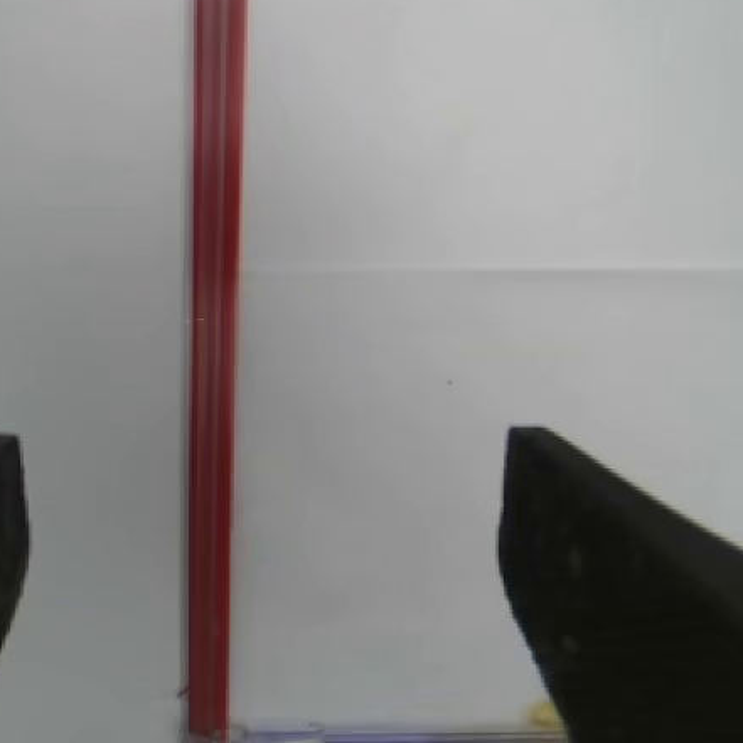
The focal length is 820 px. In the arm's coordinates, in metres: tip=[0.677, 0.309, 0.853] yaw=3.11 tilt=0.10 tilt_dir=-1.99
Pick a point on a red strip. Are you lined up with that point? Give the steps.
Red strip: pixel (213, 339)
Spot straight below the gripper: (248, 332)
Offset right in the image ≈ -0.009 m
Offset up in the image ≈ -0.001 m
Image right, in the arm's axes = (cos(yaw), sin(yaw)) = (cos(3.11), sin(3.11)) = (-1.000, 0.032)
Image up, in the arm's axes = (-sin(yaw), cos(yaw)) = (-0.032, -1.000)
Move = offset right * image right + offset up * image up = -0.009 * (-1.000, 0.032) + (-0.001) * (-0.032, -1.000) = (0.009, 0.001) m
New position = tip + move = (0.677, 0.309) + (0.009, 0.001) = (0.686, 0.310) m
Length of the move = sqrt(0.009^2 + 0.001^2) = 0.009 m
Lined up (within 0.02 m)? 0.009 < 0.02, so yes
